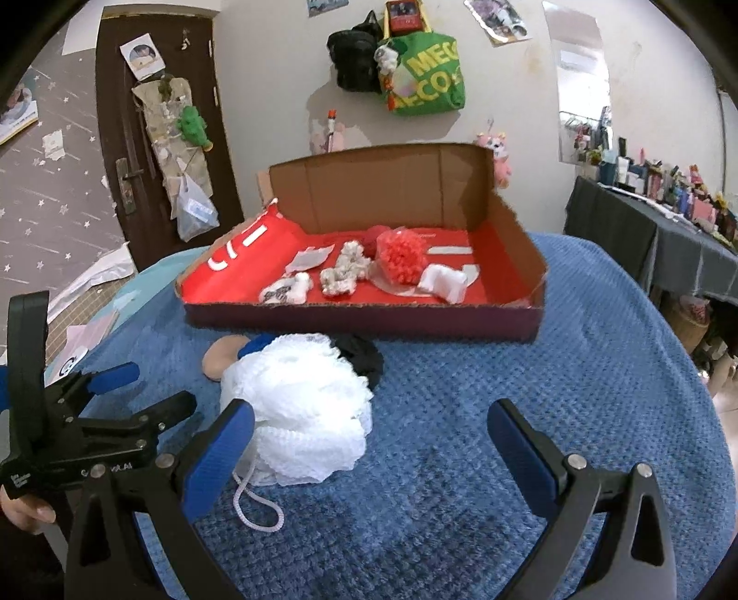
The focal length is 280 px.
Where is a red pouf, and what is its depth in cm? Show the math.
Location: (401, 259)
Edges: (376, 244), (424, 269)
Span in the image = √((424 - 376)² + (269 - 244)²) = 54 px
Real span ≈ 5.4 cm
Distance = focal length · real span / span in the image = 280 · 5.4 / 54 = 28.0 cm
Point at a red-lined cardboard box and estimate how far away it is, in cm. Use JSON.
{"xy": [360, 319], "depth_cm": 21.9}
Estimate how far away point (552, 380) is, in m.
0.176
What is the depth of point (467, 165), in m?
0.346
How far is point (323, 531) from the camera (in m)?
0.119
